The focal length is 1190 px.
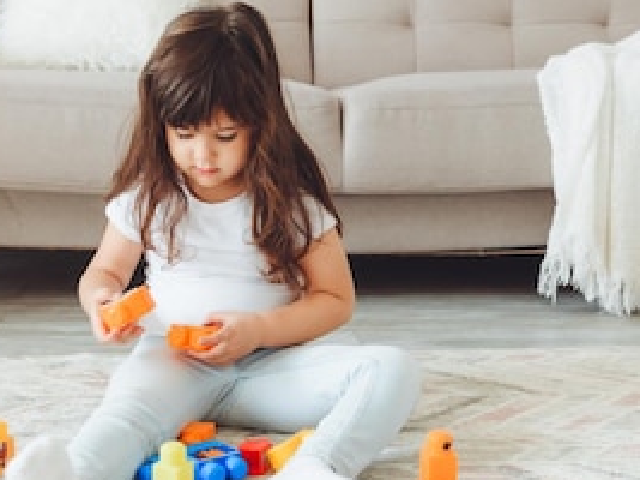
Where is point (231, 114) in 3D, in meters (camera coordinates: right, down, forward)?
(-0.10, -0.14, 1.33)

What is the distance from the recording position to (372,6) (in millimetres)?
2846

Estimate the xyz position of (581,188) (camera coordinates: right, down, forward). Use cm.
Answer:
(48, -9, 224)

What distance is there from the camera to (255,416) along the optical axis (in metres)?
1.45

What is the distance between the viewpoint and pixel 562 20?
286 centimetres

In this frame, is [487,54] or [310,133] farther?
[487,54]

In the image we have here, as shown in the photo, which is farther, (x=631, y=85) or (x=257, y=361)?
(x=631, y=85)

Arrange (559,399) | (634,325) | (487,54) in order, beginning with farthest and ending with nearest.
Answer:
(487,54)
(634,325)
(559,399)

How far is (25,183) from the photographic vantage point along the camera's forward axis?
2247mm

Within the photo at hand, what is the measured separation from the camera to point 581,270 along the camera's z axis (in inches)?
88.5

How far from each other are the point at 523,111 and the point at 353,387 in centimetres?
110

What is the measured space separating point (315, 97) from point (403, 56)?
62 cm

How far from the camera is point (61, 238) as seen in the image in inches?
92.0

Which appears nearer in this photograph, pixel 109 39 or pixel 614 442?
pixel 614 442

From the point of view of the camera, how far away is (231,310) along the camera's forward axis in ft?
4.70

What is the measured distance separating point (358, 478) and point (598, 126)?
3.76 ft

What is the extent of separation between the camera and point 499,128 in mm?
2276

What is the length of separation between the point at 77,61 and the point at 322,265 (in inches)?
48.0

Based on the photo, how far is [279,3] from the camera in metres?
2.84

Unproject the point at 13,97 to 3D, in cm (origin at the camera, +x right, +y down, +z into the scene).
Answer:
(-58, -27, 223)

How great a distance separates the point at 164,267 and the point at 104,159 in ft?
2.63

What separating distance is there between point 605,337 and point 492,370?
365mm

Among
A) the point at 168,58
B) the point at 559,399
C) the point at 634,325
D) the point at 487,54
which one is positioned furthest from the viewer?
the point at 487,54
